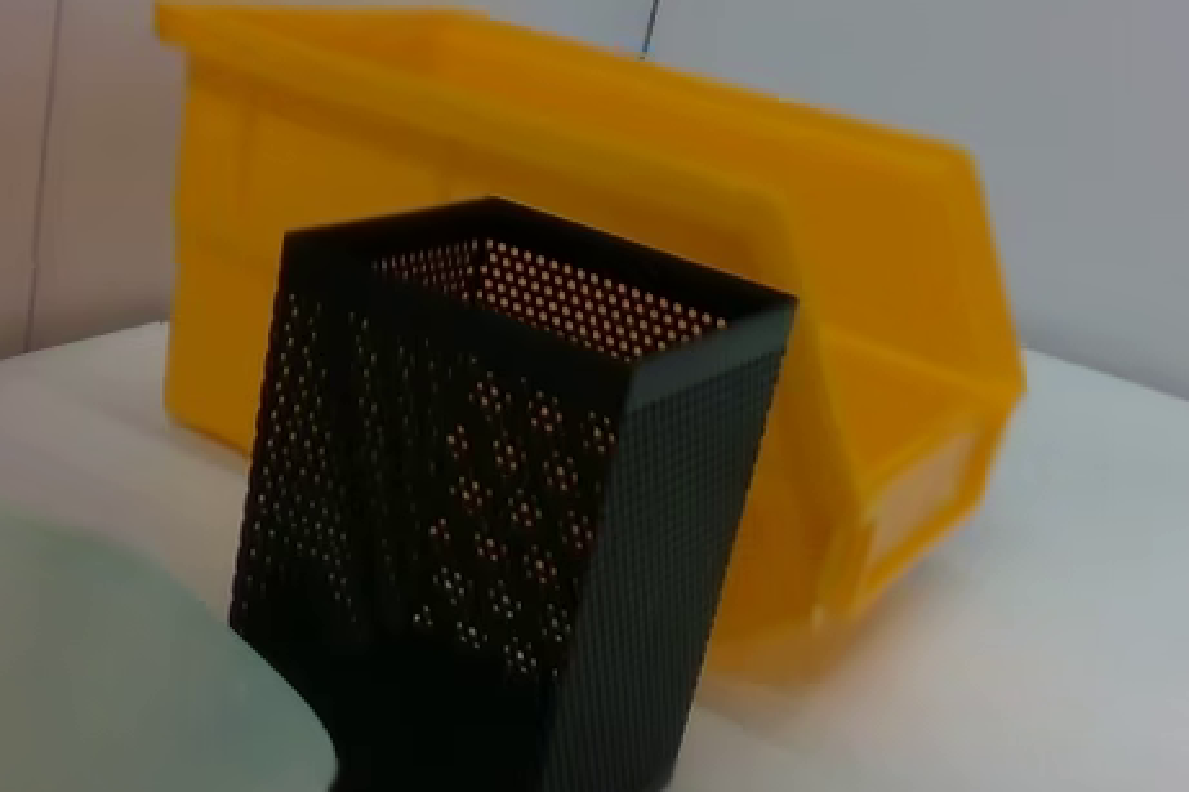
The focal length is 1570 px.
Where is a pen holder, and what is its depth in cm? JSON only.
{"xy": [504, 545], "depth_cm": 25.4}
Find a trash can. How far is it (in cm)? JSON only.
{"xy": [697, 233], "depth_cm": 33.8}
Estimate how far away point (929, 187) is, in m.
0.43
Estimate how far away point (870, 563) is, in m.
0.36
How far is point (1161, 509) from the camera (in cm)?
55.2
